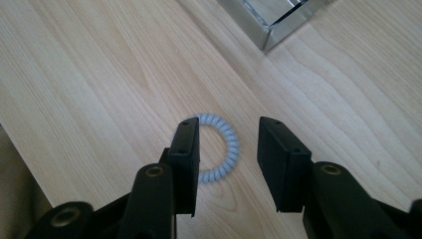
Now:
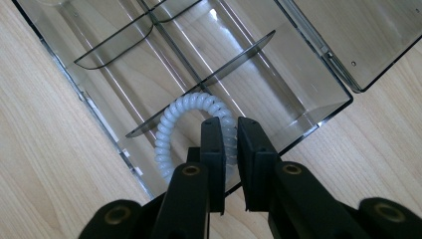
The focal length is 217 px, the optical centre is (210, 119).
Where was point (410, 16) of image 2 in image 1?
out of view
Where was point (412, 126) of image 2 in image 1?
out of view
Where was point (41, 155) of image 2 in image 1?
[129, 27]
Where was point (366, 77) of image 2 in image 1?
out of view
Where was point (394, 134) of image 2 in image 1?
out of view
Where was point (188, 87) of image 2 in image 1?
out of view
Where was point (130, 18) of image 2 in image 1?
out of view
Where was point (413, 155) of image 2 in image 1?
out of view
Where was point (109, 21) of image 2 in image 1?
out of view
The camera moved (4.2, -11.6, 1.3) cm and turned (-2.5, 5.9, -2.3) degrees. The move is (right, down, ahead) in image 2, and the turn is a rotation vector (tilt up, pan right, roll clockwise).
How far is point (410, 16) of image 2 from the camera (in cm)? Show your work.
In image 1: out of view, so can't triangulate
Depth ≈ 16.9 cm
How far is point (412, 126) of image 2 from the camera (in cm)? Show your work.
In image 1: out of view, so can't triangulate
Depth ≈ 16.5 cm
